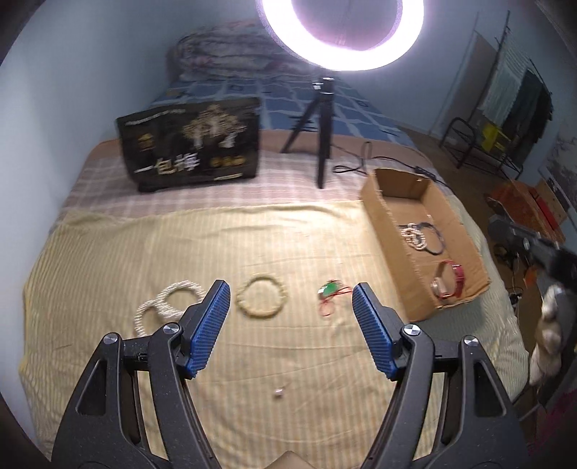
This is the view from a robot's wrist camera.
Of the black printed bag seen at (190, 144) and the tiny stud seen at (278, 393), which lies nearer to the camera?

the tiny stud

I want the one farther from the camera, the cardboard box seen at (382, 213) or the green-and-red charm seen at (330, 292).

the cardboard box

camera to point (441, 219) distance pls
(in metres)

0.376 m

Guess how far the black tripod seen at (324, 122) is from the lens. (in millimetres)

361 mm

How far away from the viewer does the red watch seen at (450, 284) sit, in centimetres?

30.5 cm

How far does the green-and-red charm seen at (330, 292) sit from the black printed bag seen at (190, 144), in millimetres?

305 mm

